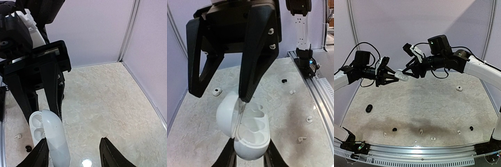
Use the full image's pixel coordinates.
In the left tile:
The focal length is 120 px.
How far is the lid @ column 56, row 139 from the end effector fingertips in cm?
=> approx. 1.6 cm
